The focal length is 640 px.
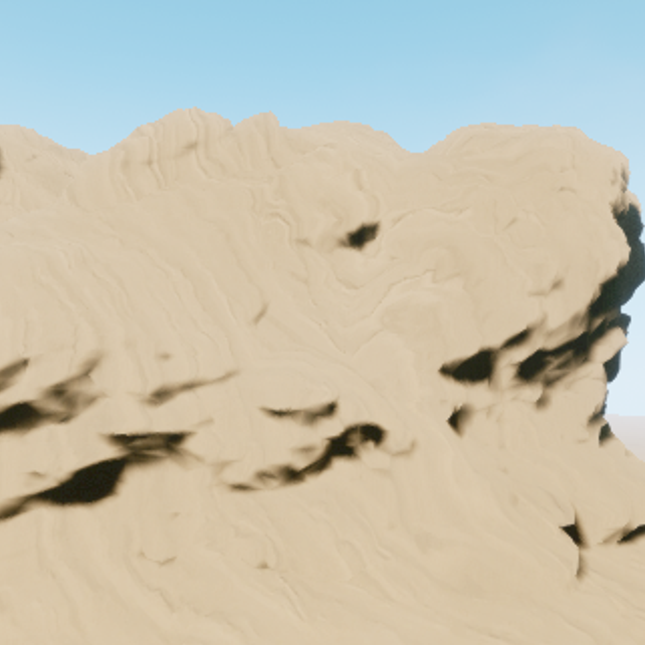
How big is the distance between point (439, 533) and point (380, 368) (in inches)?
288

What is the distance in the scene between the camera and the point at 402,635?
83.4 feet

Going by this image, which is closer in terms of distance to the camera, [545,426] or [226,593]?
[226,593]

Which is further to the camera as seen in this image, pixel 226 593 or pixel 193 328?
pixel 193 328

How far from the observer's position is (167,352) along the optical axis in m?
29.7

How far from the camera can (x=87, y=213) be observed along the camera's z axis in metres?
36.9

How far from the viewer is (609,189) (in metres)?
35.4

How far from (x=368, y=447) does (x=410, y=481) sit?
2267mm

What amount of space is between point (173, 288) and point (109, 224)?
683cm

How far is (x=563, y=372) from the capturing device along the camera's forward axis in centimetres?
3290

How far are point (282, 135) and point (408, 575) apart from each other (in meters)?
27.4

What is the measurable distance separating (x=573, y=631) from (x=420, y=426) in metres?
8.95

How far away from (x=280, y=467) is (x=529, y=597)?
10792 mm

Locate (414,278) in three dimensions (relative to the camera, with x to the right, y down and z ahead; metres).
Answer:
(4.45, -2.34, 32.48)

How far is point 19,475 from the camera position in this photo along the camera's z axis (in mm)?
27868

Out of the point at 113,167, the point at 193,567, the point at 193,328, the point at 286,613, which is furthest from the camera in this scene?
the point at 113,167

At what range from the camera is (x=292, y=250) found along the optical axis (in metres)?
35.9

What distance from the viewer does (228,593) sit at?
87.2ft

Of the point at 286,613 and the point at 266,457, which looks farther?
the point at 266,457

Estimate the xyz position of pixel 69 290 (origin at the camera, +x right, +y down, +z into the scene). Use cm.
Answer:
(-1190, -155, 2907)

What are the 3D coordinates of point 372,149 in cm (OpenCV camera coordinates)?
(317, -1135, 4128)

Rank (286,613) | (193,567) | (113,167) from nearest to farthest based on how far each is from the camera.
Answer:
(286,613)
(193,567)
(113,167)

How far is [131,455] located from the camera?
2860 cm
